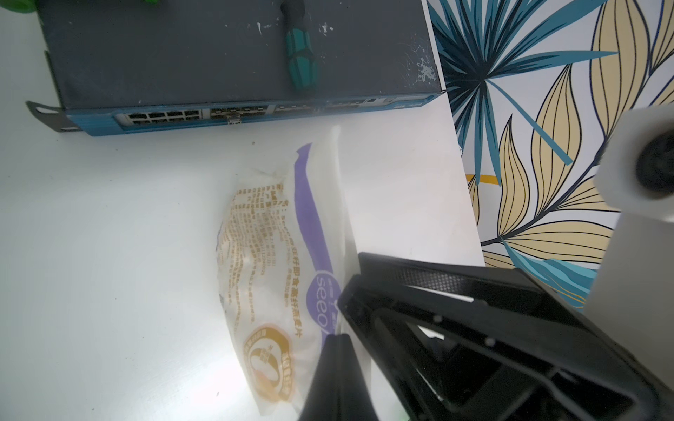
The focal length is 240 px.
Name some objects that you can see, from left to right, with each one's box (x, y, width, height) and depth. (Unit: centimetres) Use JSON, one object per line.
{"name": "teal screwdriver", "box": [280, 0, 38, 93], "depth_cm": 23.9}
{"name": "green object", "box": [286, 28, 31, 63], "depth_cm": 23.9}

